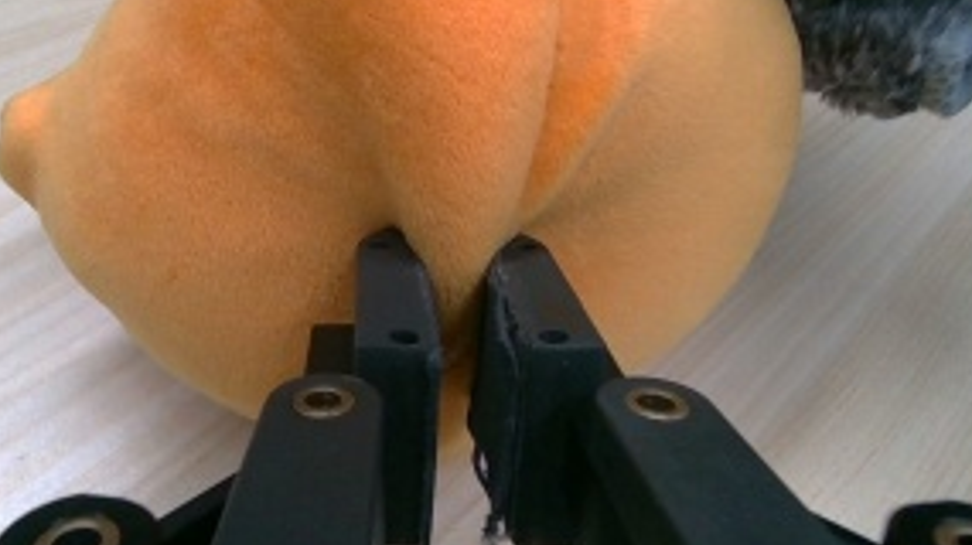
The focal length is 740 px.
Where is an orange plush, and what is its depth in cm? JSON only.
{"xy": [445, 39], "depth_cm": 9.2}
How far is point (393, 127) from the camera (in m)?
0.090
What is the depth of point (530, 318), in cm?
8.1
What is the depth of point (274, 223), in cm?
10.0
